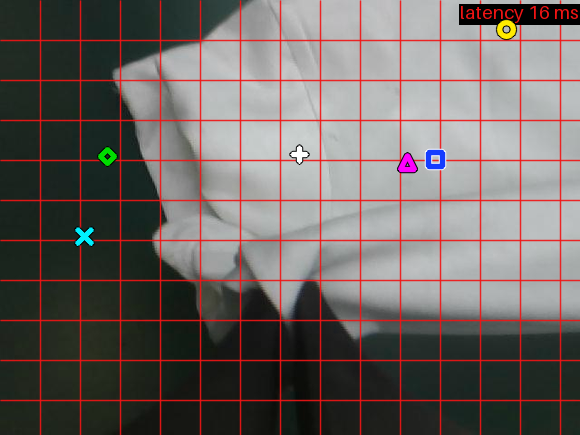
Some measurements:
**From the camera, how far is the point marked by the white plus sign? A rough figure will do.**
Roughly 215mm.

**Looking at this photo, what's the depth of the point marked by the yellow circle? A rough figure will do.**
About 225mm from the camera.

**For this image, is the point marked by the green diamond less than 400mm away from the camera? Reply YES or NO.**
YES

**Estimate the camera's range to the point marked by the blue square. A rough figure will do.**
Roughly 220mm.

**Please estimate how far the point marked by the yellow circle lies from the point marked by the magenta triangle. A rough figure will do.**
Roughly 83mm.

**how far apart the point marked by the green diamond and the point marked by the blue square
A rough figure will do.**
I'd say 167mm.

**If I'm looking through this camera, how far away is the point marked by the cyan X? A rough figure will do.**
Maybe 236mm.

